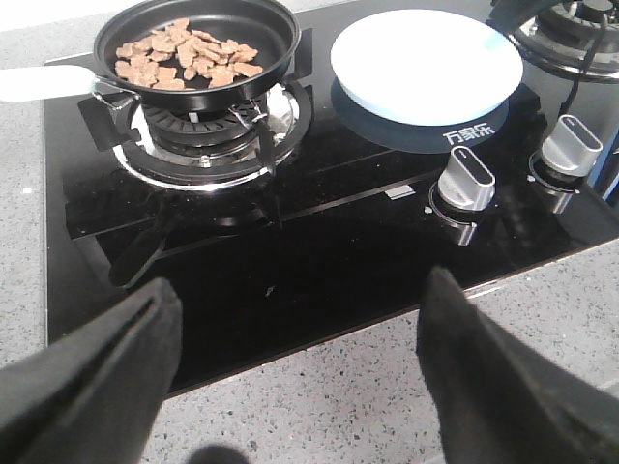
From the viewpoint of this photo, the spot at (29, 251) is 36.2 cm away.
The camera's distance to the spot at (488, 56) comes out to 49.6 cm.
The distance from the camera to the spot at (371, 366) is 29.8 cm.
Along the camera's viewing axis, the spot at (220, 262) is 34.7 cm out.
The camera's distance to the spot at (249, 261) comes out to 34.7 cm.
